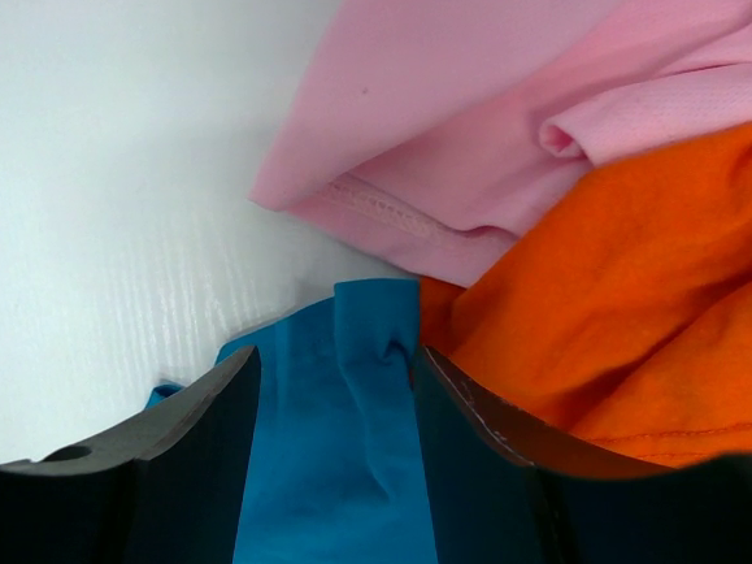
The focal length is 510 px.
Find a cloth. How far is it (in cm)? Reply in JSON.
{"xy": [456, 104], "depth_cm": 14.4}
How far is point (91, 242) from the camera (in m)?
0.198
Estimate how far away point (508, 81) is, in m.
0.140
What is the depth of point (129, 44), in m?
0.179
